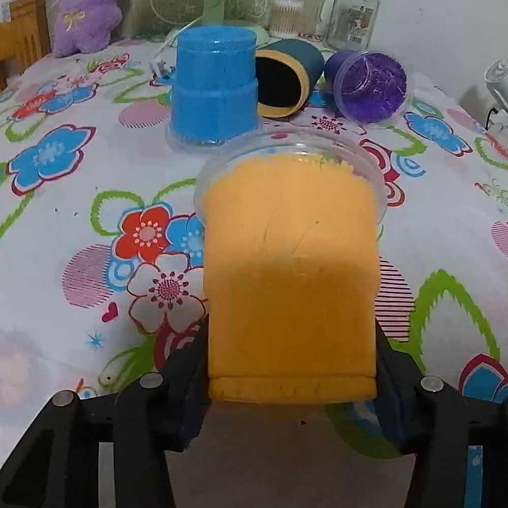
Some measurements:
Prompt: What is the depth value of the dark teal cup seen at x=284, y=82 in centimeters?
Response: 24.7

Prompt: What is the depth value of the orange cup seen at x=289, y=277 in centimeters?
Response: 8.2

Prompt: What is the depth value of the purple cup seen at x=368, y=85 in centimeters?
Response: 28.9

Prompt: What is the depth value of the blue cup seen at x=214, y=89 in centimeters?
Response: 17.9

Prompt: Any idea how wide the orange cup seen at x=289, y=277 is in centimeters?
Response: 5.4

